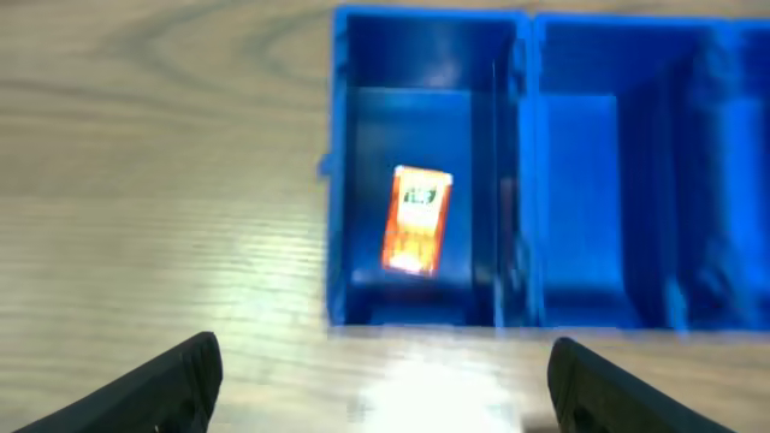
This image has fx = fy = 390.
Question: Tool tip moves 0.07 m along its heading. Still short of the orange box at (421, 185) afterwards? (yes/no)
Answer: yes

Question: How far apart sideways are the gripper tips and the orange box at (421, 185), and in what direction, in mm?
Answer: 16 mm to the right

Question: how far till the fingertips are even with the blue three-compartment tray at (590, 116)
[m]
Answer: 0.210 m

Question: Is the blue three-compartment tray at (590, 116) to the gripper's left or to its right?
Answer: right

